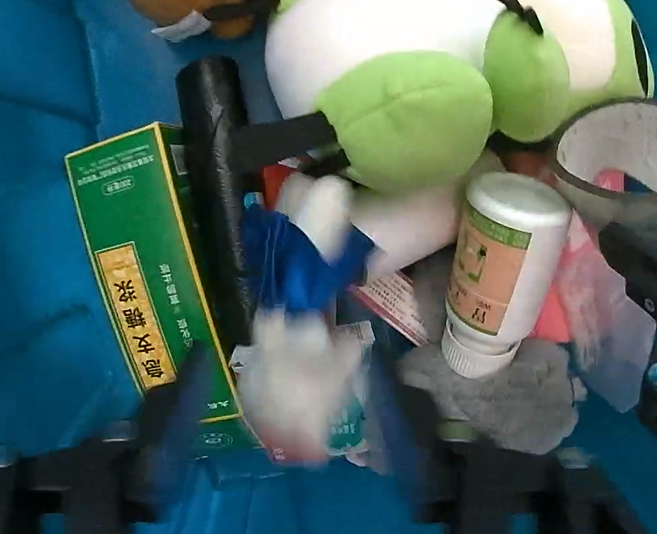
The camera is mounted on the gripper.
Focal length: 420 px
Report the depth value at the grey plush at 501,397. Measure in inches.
8.1

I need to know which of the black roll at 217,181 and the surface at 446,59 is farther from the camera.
black roll at 217,181

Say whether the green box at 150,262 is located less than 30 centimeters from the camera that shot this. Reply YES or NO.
YES

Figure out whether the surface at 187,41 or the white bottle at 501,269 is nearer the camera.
white bottle at 501,269

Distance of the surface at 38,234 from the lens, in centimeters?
14.3

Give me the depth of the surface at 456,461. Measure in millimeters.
73

